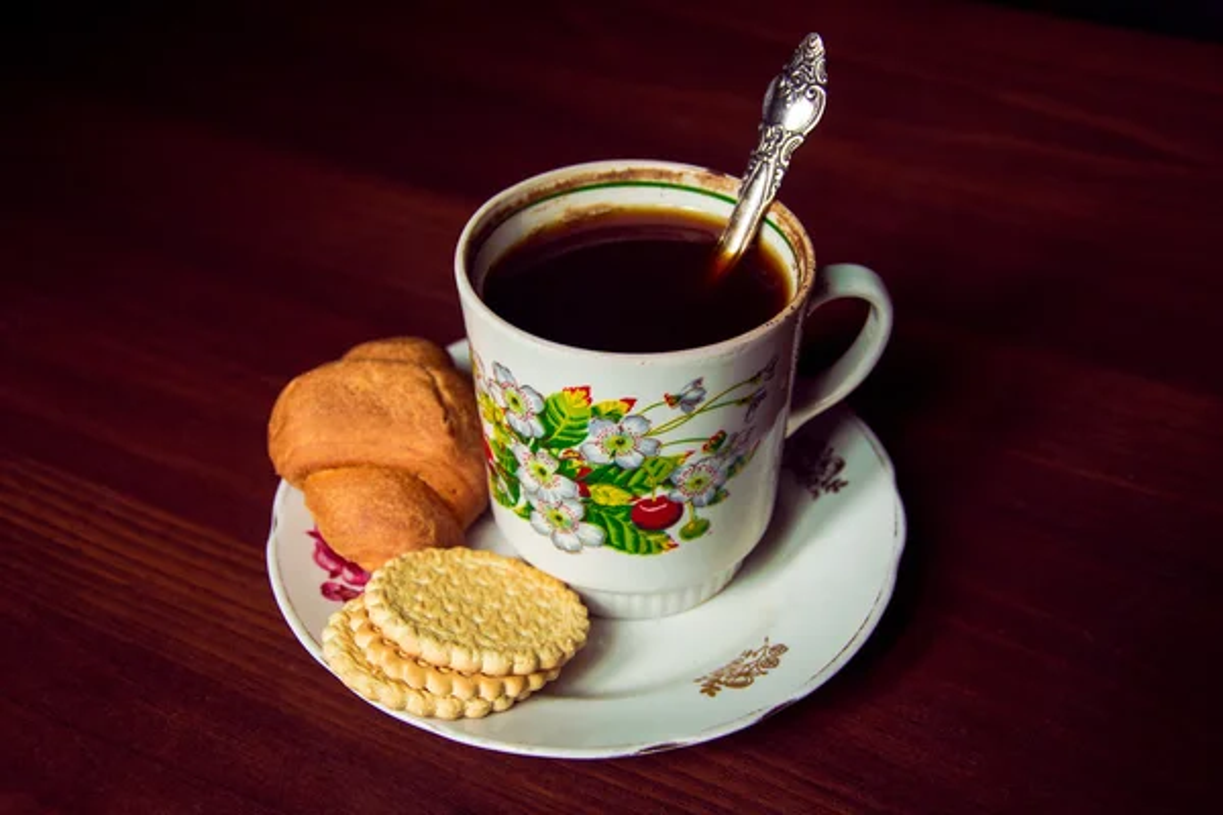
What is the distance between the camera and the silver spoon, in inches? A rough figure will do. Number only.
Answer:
16
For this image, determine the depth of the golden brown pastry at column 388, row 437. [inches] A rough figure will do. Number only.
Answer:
17
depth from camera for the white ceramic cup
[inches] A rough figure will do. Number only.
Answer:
15
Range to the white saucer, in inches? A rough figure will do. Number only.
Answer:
16
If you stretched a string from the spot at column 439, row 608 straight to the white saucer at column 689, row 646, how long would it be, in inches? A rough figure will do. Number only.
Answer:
2
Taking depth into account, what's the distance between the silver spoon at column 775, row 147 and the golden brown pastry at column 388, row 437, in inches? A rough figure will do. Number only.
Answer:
4
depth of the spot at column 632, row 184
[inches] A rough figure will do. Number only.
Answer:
17
